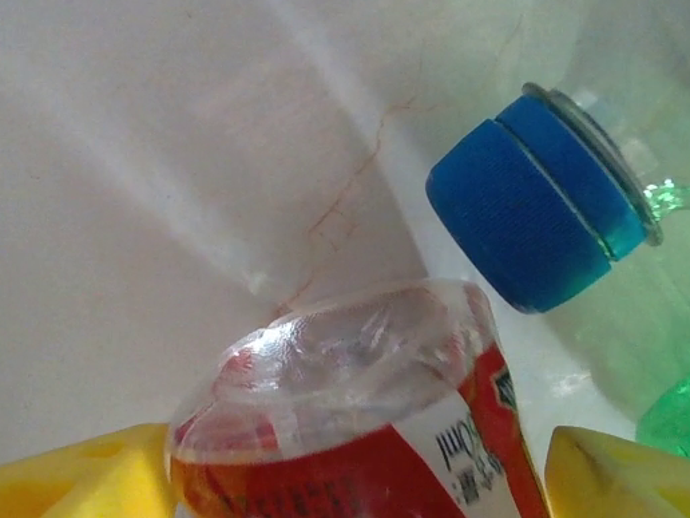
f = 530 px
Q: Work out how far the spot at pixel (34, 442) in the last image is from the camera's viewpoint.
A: 14.6 cm
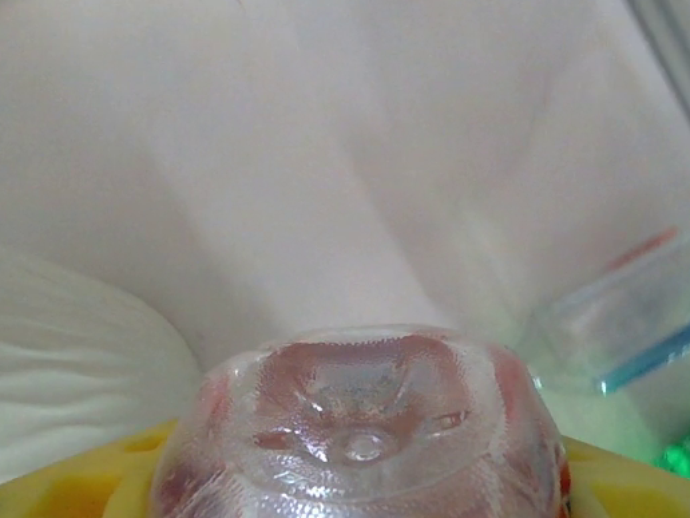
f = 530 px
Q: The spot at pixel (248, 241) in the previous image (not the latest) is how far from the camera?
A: 12.1 cm
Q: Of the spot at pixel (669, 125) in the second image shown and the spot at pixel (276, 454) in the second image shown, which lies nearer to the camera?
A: the spot at pixel (276, 454) in the second image shown
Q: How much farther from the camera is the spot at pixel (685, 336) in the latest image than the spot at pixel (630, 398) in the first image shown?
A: 16.1 cm
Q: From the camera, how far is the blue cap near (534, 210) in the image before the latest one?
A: 7.1 cm
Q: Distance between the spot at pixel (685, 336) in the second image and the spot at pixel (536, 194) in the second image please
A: 11.4 cm
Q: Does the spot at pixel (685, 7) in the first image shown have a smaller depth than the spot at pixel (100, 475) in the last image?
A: no
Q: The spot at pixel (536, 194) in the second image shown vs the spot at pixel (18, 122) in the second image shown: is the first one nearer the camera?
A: yes
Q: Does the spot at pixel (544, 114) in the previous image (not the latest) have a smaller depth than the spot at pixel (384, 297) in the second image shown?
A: yes
